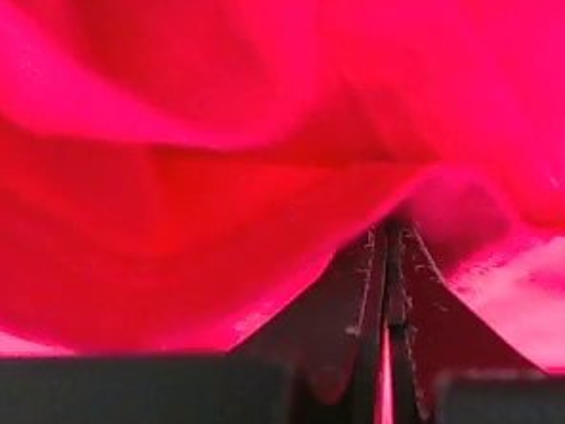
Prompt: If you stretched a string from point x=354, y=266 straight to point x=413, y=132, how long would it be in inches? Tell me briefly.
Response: I'd say 1.2 inches.

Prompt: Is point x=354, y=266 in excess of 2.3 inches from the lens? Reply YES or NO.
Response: YES.

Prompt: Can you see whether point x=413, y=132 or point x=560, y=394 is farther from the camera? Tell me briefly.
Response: Point x=413, y=132 is further.

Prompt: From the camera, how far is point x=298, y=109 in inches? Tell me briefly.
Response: That's 5.1 inches.

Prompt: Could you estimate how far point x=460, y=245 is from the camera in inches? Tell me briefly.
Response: Approximately 5.5 inches.

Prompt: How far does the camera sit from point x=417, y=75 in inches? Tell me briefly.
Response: I'd estimate 4.8 inches.

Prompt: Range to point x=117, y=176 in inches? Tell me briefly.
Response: It's roughly 5.4 inches from the lens.

